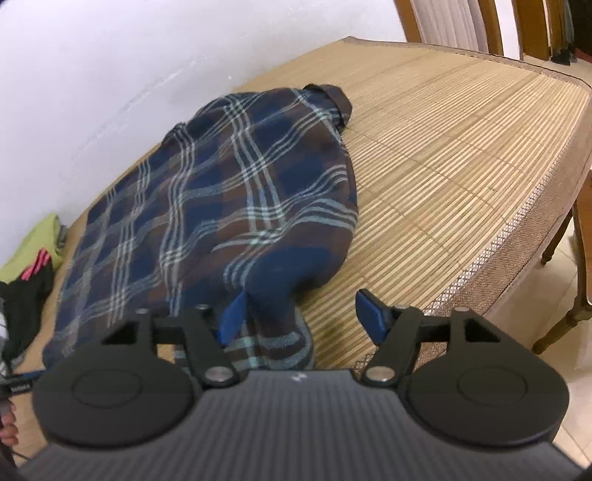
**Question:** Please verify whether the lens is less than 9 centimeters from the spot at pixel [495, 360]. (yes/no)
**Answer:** yes

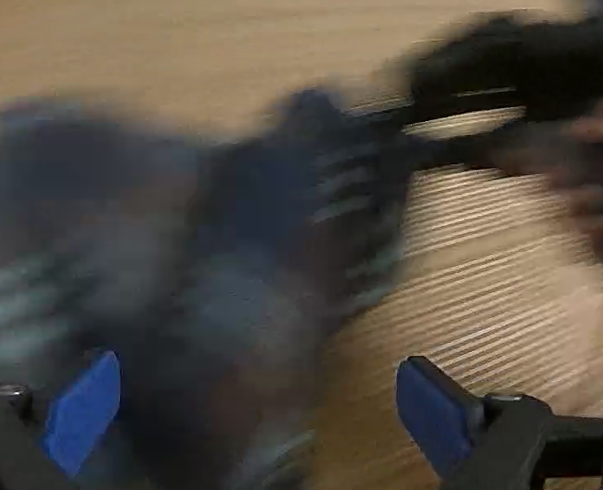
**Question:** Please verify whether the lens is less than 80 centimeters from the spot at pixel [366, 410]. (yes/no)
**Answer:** yes

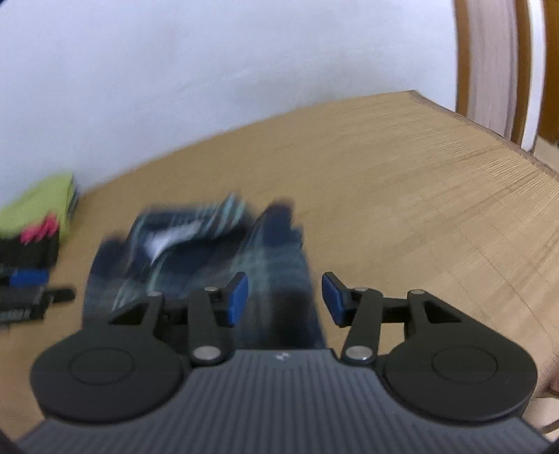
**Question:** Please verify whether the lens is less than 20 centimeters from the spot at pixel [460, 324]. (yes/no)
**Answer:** yes

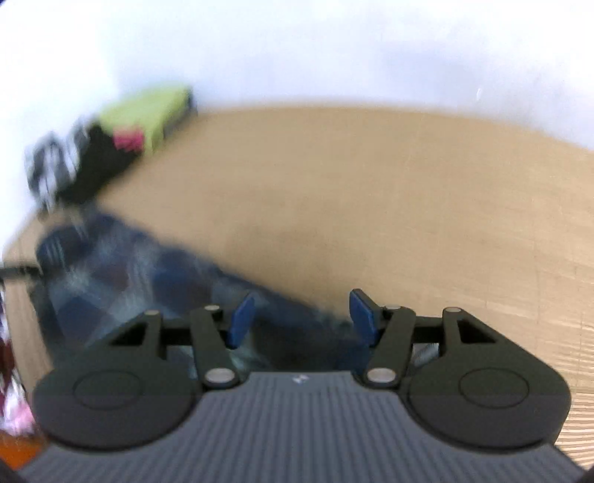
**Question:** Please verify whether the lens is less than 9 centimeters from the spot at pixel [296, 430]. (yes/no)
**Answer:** yes

